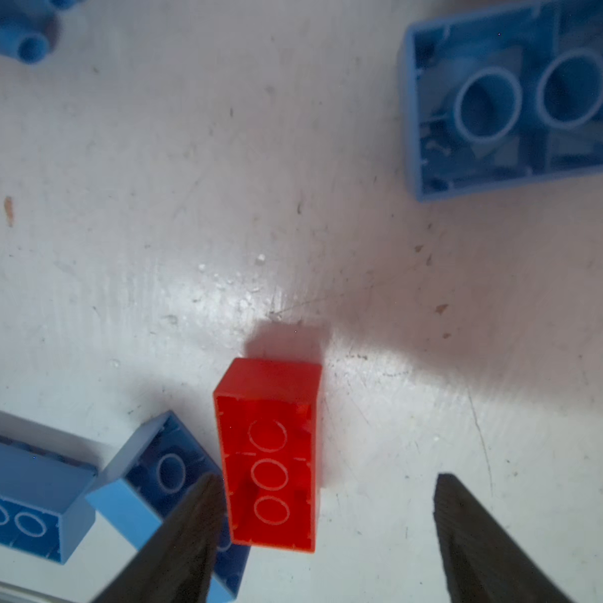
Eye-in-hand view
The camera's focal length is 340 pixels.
With x counting up from the image's left edge, would assigning the blue brick at (152,485)'s x to the upside-down red brick at (270,454) by mistake give an x that is too large or too small?
[A] too large
[B] too small
[B]
Is a rightward sweep from the image centre the one that risks meeting the blue brick at (152,485)?
[A] no
[B] yes
[A]
